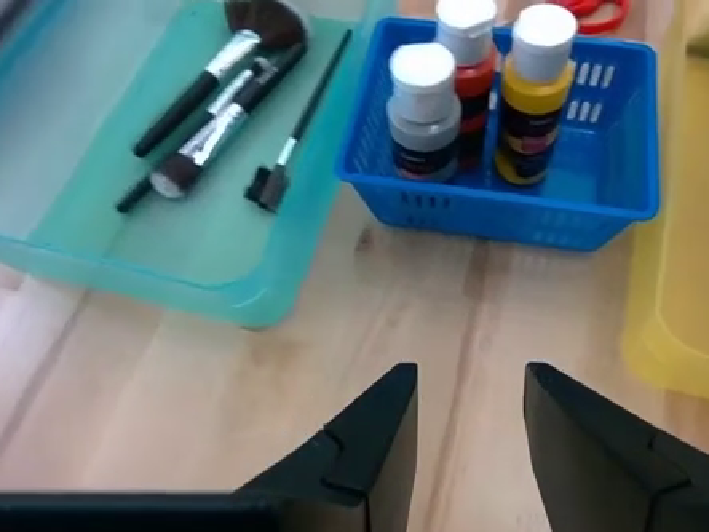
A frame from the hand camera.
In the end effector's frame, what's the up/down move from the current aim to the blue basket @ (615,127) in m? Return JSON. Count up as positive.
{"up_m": 0.044}
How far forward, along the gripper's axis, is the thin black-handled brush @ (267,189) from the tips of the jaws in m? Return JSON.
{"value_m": 0.207}
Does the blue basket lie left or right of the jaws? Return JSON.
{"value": "right"}
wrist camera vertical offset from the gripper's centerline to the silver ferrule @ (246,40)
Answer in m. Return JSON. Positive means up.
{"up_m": 0.097}
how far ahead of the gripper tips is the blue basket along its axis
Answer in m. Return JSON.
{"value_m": 0.220}
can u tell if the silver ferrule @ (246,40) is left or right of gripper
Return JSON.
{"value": "left"}
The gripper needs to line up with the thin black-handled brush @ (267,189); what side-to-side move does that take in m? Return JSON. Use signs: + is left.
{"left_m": 0.103}
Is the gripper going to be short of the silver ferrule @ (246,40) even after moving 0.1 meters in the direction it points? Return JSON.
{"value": true}
